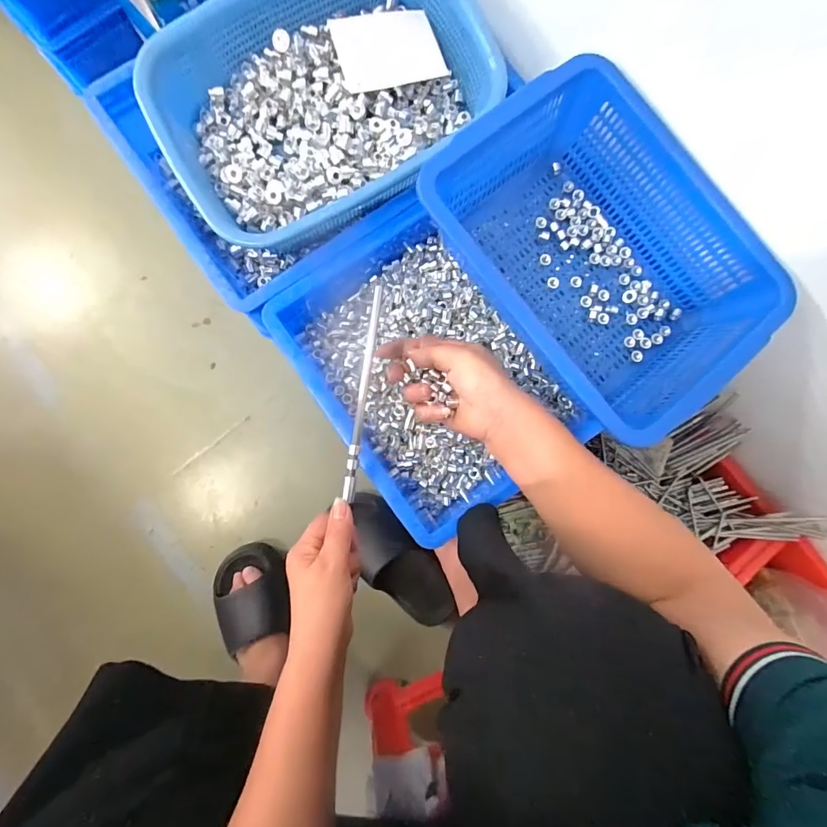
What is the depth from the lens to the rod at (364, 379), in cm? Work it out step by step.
Opposite edges: (379, 282), (346, 503)
Physical size parallel to the image plane ≈ 20.0 cm
Apparent size = √((379 − 346)² + (503 − 282)²) = 223 px
Focal length ≈ 430 px
Depth = focal length × physical size / apparent size = 430 × 20.0 / 223 = 38.6 cm
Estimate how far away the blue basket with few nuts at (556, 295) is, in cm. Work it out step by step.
Opposite edges: (485, 114), (718, 393)
Physical size parallel to the image plane ≈ 36.1 cm
Apparent size = √((718 − 485)² + (393 − 114)²) = 363 px
Depth = focal length × physical size / apparent size = 430 × 36.1 / 363 = 42.8 cm
